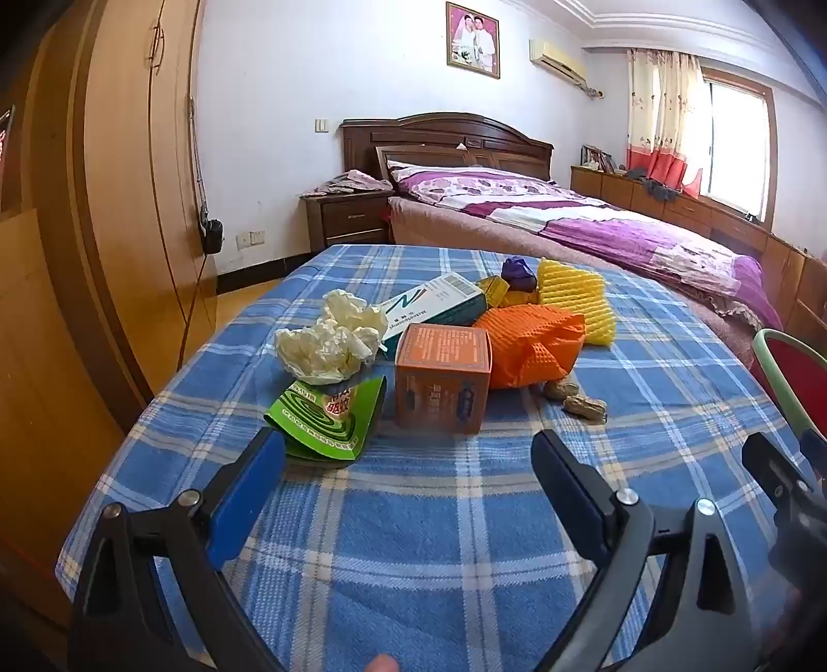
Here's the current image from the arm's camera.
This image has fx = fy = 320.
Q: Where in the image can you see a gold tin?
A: I can't spot any gold tin.
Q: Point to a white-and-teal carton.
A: (434, 305)
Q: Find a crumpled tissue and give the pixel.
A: (331, 341)
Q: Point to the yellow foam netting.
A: (574, 300)
